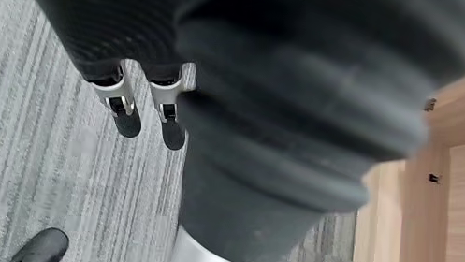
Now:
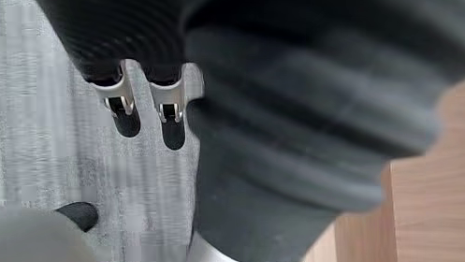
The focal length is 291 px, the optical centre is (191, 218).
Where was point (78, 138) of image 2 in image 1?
hidden
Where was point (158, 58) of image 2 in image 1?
on the gripper
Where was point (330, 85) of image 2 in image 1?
on the gripper
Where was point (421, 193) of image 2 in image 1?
out of view
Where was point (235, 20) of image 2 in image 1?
on the gripper
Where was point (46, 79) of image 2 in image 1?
hidden
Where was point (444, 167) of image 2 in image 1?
out of view
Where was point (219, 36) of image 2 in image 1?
on the gripper
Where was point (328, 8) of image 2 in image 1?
on the gripper
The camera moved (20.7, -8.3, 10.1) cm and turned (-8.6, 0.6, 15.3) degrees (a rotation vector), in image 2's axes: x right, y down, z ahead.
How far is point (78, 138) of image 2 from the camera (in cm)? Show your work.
In image 1: hidden, so can't triangulate
Estimated depth ~ 53.1 cm
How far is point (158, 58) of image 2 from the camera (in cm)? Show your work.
In image 1: it moves with the camera, so can't triangulate
Estimated depth ~ 8.5 cm
